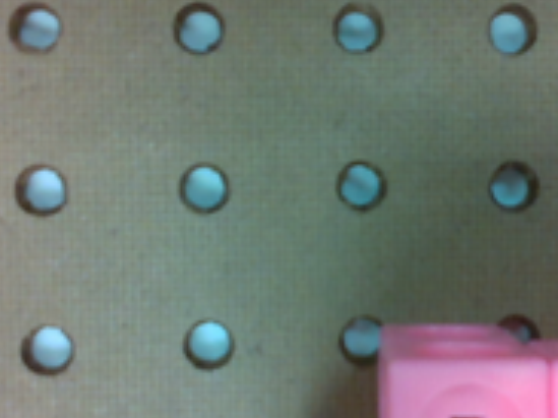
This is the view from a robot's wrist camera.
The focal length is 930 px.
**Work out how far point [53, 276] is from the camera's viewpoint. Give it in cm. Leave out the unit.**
15.2

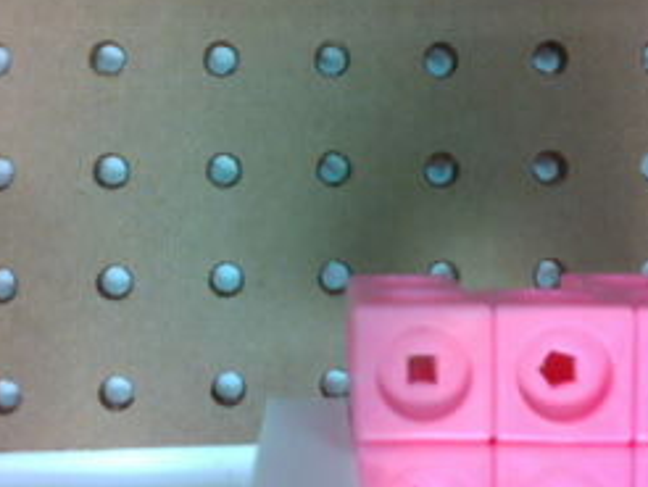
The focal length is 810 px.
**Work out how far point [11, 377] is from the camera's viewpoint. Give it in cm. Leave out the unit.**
18.6

